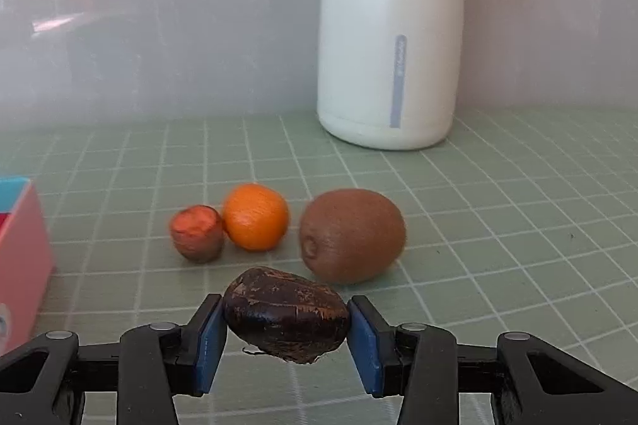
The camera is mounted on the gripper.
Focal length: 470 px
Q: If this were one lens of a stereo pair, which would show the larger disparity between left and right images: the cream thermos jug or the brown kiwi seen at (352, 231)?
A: the brown kiwi
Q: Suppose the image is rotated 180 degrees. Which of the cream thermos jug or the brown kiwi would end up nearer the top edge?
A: the brown kiwi
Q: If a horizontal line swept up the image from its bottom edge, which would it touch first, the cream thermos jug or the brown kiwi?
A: the brown kiwi
